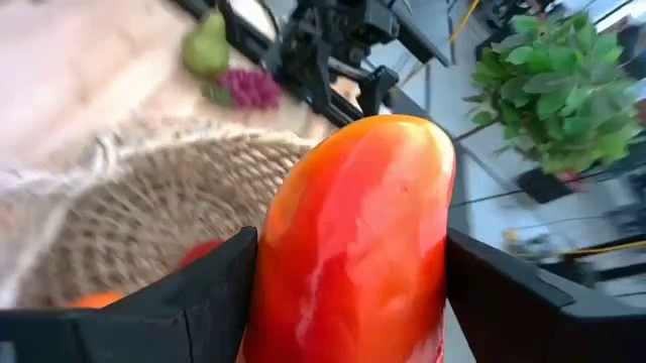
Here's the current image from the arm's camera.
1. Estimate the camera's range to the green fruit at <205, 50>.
Roughly 49.7 cm.
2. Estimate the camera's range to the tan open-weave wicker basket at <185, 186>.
Roughly 42.0 cm.
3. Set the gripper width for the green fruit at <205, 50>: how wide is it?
roughly 7.0 cm
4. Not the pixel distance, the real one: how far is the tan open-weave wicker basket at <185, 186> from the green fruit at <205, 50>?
My estimate is 22.0 cm.
